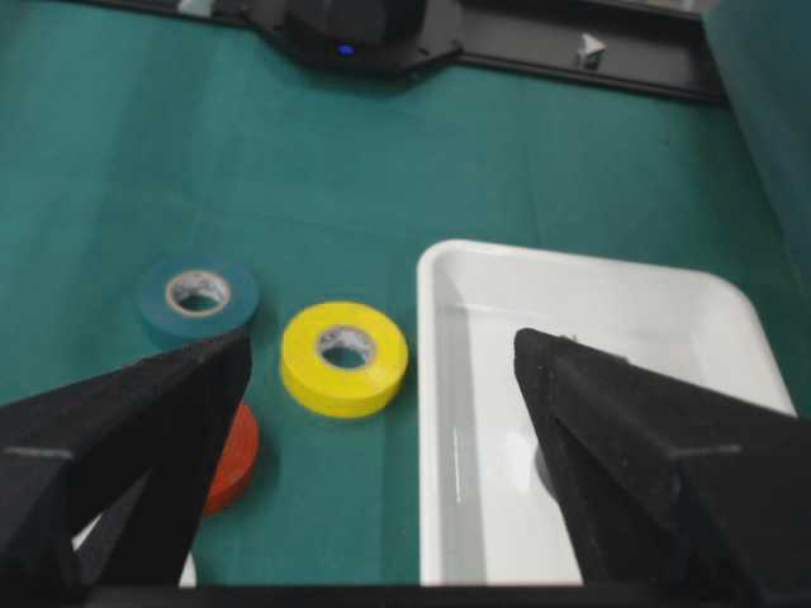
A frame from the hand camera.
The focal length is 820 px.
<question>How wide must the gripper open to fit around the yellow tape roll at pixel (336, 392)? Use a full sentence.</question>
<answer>In reality, the yellow tape roll at pixel (336, 392) is 7.1 centimeters wide.</answer>
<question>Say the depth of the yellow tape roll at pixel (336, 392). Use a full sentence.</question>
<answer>The estimated depth of the yellow tape roll at pixel (336, 392) from the camera is 44.7 centimeters.</answer>
